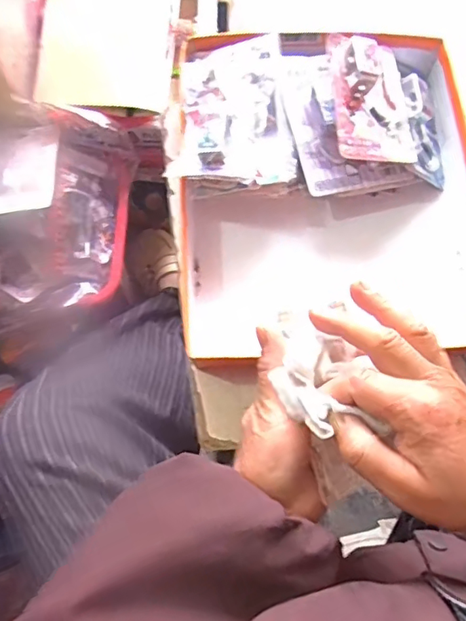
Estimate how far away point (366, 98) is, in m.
0.438
